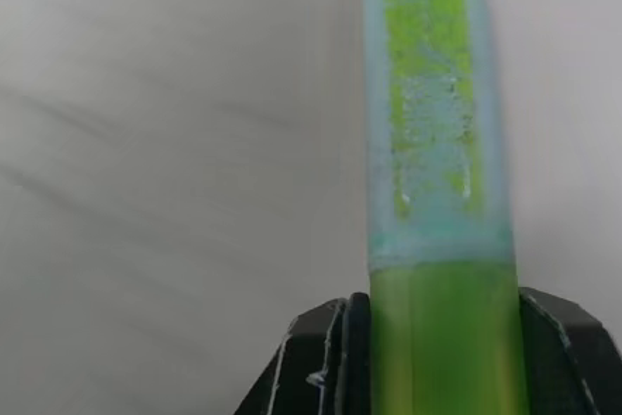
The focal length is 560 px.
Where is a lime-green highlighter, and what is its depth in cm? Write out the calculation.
Position in the image: (434, 128)
Endpoints: (369, 208), (506, 198)
Span in the image = sqrt((506 - 369)**2 + (208 - 198)**2) = 137 px
True span ~ 2.3 cm
Distance = focal length * true span / span in the image = 560 * 2.3 / 137 = 9.4 cm
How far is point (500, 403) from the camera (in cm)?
8.4
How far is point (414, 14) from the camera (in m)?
0.105
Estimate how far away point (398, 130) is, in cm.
9.7
